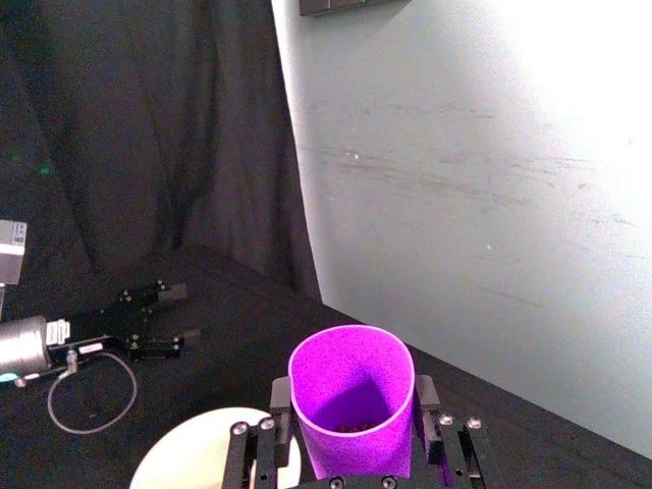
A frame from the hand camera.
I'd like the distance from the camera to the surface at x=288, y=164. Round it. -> 94 centimetres.
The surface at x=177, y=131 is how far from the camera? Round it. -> 87 centimetres.
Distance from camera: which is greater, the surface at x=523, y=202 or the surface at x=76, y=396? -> The surface at x=523, y=202.
